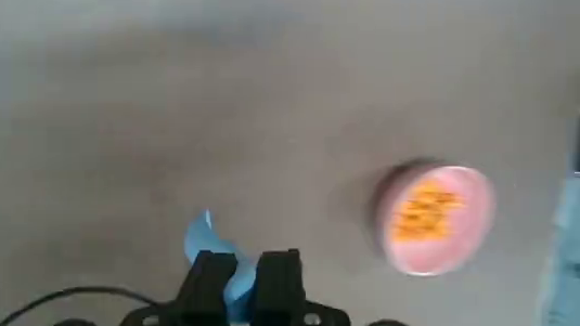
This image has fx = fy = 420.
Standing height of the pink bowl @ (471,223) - 0.063 metres
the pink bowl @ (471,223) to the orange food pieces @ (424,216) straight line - 0.057 metres
